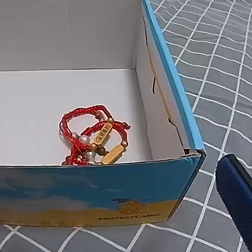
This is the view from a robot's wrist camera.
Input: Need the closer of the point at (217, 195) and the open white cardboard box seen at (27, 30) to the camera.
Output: Pretty sure it's the point at (217, 195).
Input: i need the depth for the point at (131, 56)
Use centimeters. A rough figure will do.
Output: 38 cm, roughly.
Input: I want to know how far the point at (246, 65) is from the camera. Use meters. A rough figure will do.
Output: About 0.42 m.
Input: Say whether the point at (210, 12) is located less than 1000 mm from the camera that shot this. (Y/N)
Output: Y
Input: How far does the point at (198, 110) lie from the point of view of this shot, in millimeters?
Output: Estimated at 344 mm.
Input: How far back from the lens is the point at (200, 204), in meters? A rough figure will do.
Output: It's about 0.26 m away.
